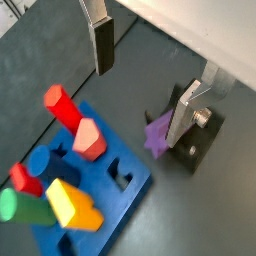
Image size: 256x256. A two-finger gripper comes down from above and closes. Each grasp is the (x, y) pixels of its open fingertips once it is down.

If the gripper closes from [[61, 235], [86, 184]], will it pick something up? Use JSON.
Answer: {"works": true}

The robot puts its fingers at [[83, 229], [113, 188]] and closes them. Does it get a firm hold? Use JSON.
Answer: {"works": false, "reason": "finger_hits_object"}

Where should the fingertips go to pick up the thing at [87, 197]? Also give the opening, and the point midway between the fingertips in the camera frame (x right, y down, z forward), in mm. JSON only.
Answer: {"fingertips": [[68, 244], [77, 172]], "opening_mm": 79, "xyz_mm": [-80, 90, 241]}

